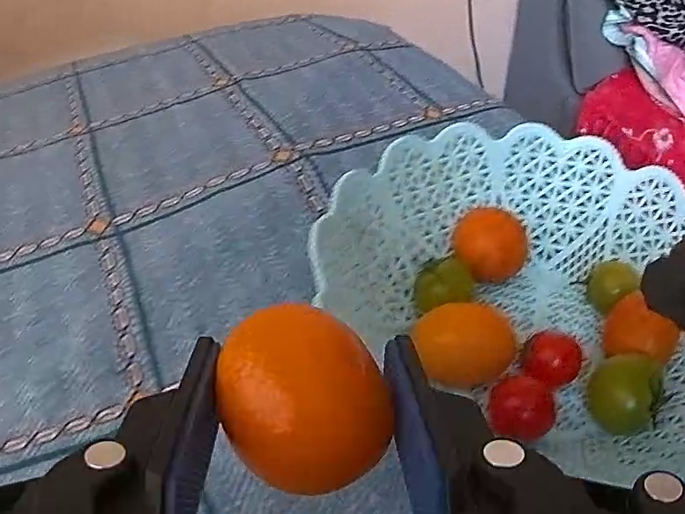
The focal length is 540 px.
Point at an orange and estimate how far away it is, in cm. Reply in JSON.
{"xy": [301, 392], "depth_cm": 9.6}
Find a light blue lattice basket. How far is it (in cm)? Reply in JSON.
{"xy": [585, 209], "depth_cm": 27.5}
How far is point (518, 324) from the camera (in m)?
0.242
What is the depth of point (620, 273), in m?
0.234
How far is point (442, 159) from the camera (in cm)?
28.1
